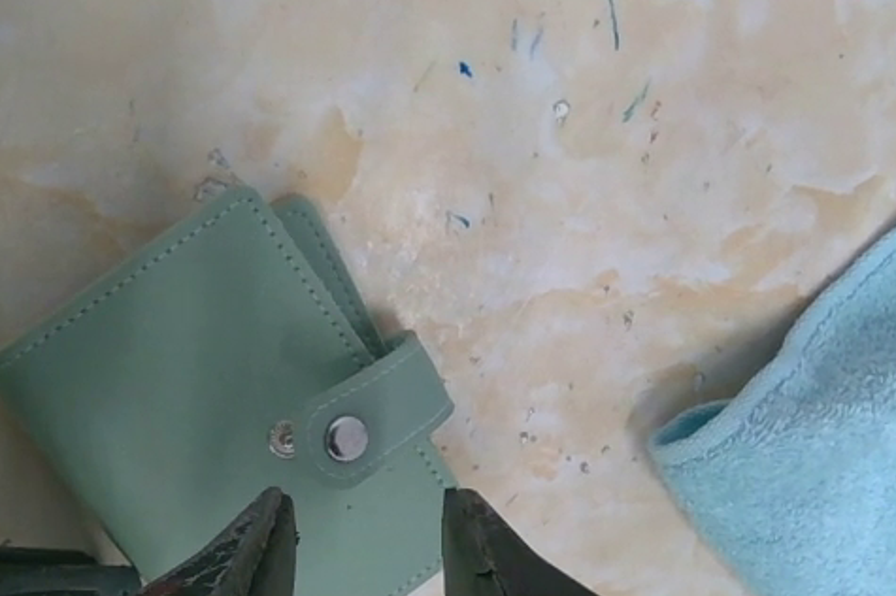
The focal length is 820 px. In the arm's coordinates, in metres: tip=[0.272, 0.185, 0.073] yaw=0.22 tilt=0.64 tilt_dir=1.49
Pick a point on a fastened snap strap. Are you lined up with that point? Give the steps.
Fastened snap strap: at (370, 425)
Where the gripper would land, going straight down: (343, 448)
Offset right in the image ≈ 0.006 m
Offset up in the image ≈ 0.004 m
Image right, in the arm's axes = (cos(yaw), sin(yaw)) = (cos(0.22), sin(0.22)) = (0.976, 0.218)
Image up, in the arm's axes = (-sin(yaw), cos(yaw)) = (-0.218, 0.976)
Move = offset right · image right + offset up · image up = 0.006 · (0.976, 0.218) + 0.004 · (-0.218, 0.976) = (0.005, 0.005) m
New position = tip + move = (0.272, 0.185) + (0.005, 0.005) = (0.277, 0.190) m
Length of the move = √(0.005² + 0.005²) = 0.007 m
Lined up (within 0.02 m)? 0.007 < 0.02, so yes
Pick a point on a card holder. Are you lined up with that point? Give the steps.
Card holder: at (225, 383)
Where the gripper would land, going straight down: (343, 448)
Offset right in the image ≈ -0.025 m
Offset up in the image ≈ 0.013 m
Image right, in the arm's axes = (cos(yaw), sin(yaw)) = (cos(0.22), sin(0.22)) = (0.976, 0.218)
Image up, in the arm's axes = (-sin(yaw), cos(yaw)) = (-0.218, 0.976)
Move = offset right · image right + offset up · image up = -0.025 · (0.976, 0.218) + 0.013 · (-0.218, 0.976) = (-0.027, 0.007) m
New position = tip + move = (0.272, 0.185) + (-0.027, 0.007) = (0.245, 0.192) m
Length of the move = √((-0.027)² + 0.007²) = 0.028 m
Lined up (within 0.02 m)? 0.028 ≥ 0.02, so no
